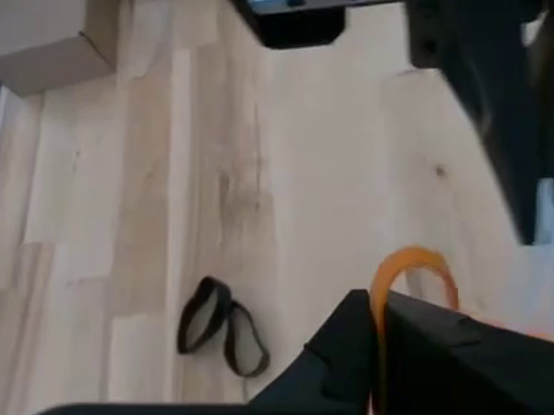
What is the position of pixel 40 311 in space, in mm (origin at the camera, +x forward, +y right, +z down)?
(375, -182, 81)

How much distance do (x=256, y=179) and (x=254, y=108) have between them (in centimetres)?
6.9

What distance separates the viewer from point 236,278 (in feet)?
1.126

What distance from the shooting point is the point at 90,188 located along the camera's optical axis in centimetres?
41.1

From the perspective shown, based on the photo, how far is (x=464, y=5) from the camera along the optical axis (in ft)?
0.386

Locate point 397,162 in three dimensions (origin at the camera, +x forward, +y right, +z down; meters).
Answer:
(0.347, 0.092, -0.034)

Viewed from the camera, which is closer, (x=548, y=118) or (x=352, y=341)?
(x=352, y=341)

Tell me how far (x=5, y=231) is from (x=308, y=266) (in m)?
0.268

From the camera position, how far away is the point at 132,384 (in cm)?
33.1

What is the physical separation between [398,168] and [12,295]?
0.322 m

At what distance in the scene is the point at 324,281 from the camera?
1.067 ft

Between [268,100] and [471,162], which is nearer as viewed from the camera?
[471,162]

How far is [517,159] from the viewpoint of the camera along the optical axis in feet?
0.385

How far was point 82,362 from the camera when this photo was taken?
1.142 feet

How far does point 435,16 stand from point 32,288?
1.207 feet

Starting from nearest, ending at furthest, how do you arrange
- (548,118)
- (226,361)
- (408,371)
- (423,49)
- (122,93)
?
(408,371), (548,118), (423,49), (226,361), (122,93)

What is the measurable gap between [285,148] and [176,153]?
0.310 feet

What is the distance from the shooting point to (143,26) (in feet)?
1.561

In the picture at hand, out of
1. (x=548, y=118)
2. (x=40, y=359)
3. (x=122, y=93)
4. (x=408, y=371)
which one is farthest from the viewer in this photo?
(x=122, y=93)

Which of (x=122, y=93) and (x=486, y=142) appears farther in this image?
(x=122, y=93)

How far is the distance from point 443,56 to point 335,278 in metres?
0.200

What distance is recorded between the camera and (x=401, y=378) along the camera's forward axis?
0.076 meters

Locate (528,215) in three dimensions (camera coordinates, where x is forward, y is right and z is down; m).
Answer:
(0.118, 0.068, 0.002)
